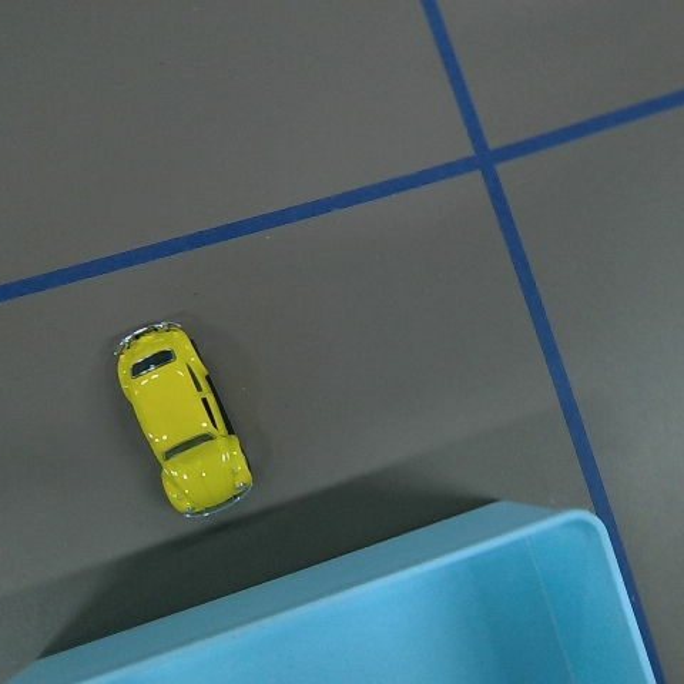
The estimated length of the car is 119 mm.
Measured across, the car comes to 46 mm.
